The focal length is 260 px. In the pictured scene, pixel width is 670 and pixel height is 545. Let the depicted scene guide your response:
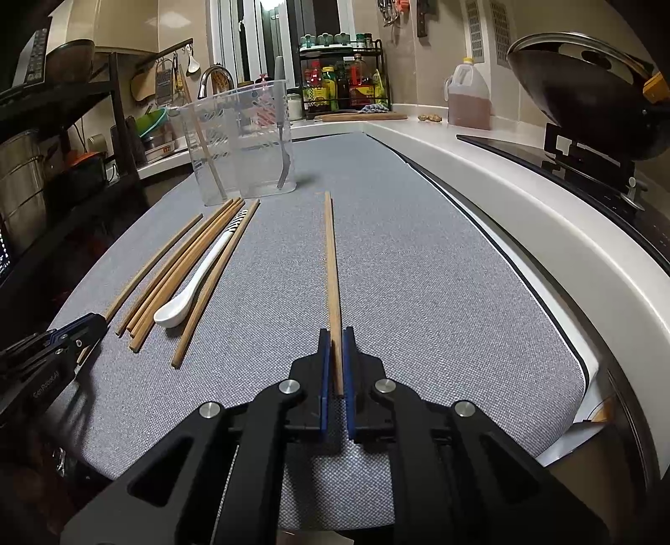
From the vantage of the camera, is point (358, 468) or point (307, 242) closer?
point (358, 468)

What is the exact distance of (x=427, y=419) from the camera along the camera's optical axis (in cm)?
6.3

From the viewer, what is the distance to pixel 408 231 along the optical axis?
0.217 m

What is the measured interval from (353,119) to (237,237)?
0.694m

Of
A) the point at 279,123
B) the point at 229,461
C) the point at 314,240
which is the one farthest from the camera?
the point at 279,123

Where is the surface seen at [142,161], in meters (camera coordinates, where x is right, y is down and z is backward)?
(-0.863, -0.508, -0.830)

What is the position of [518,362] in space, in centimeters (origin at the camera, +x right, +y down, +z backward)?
(9.6, 4.6, -10.4)

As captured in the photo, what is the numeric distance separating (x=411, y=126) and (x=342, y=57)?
825 millimetres

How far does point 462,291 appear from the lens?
15.2cm

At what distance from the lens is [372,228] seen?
226 mm

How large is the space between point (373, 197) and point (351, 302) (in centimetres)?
16.8

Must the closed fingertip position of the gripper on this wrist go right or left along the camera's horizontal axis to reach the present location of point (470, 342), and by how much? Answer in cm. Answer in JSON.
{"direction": "right", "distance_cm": 7.1}

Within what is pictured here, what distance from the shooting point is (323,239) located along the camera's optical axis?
0.720ft

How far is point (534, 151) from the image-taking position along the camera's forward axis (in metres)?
0.323

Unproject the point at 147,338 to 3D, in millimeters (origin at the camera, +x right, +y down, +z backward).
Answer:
(-132, 45, -141)

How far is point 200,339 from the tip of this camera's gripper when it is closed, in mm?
84

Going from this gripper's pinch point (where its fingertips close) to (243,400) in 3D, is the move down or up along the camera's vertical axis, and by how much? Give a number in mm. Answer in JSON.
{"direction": "down", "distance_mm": 23}

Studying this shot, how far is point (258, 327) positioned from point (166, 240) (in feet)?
0.688

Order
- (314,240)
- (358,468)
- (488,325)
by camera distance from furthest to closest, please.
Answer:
1. (314,240)
2. (488,325)
3. (358,468)

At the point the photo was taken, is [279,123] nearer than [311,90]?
Yes

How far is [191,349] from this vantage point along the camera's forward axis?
0.132m

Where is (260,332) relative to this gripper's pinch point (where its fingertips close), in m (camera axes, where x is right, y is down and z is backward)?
(-0.044, -0.003, -0.012)

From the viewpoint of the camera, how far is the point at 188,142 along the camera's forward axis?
0.280 metres

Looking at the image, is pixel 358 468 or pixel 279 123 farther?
pixel 279 123

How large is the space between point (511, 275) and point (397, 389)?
138 millimetres

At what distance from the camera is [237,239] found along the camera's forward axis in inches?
9.16

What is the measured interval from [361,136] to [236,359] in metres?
0.692
